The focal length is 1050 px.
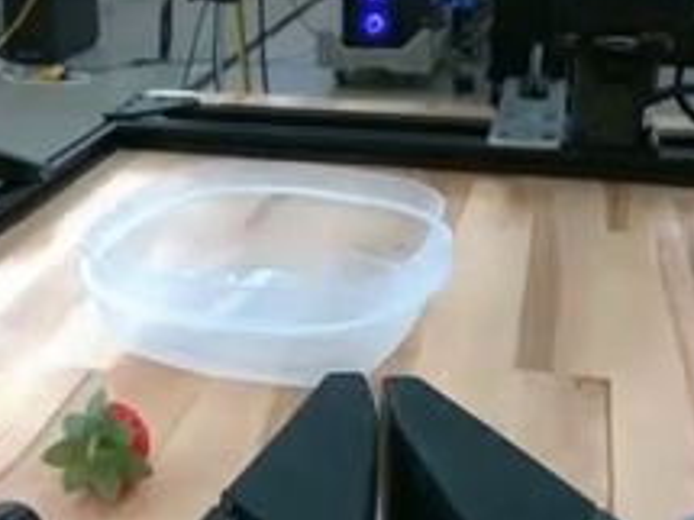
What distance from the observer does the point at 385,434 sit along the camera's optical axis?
0.301ft

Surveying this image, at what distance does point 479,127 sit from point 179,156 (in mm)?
230

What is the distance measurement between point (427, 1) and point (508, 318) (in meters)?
3.038

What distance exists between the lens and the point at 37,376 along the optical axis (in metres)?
0.477

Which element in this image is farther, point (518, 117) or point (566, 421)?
point (518, 117)

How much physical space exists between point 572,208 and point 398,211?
0.448ft

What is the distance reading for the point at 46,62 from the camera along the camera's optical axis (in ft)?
13.169

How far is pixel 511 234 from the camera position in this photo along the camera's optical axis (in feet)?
2.106

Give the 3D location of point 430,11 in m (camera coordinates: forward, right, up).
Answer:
(3.458, 0.272, 0.821)

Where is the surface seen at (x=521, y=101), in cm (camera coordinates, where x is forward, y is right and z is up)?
(82.9, 13.5, 12.4)

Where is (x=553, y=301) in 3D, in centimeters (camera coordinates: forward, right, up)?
(55.7, 10.7, -2.2)

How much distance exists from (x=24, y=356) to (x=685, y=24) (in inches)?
18.03

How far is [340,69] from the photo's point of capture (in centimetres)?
348.5

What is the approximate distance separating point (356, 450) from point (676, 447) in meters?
0.377

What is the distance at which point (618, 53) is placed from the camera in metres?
0.707

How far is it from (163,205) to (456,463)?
0.530 metres

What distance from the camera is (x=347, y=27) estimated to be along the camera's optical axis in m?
3.496

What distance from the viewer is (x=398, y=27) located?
3.472 meters

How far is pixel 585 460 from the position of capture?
0.425 meters
